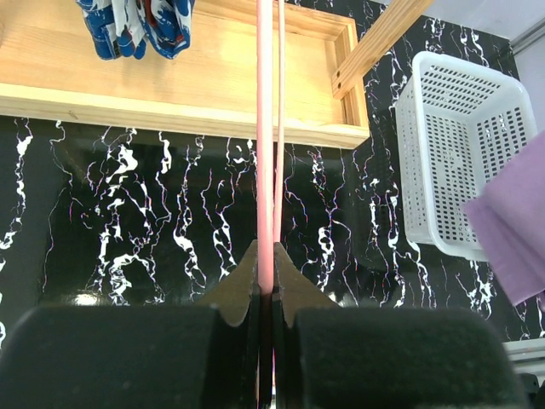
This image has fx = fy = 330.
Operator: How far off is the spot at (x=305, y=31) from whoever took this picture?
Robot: 23.8 inches.
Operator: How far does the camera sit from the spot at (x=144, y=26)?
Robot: 13.9 inches.
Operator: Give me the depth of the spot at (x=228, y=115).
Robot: 18.5 inches.
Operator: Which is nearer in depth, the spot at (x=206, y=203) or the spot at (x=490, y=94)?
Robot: The spot at (x=206, y=203).
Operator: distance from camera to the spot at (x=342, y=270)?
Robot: 20.7 inches.
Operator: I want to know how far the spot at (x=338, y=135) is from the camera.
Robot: 21.0 inches.
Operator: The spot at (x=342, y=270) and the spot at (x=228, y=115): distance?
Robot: 11.5 inches.
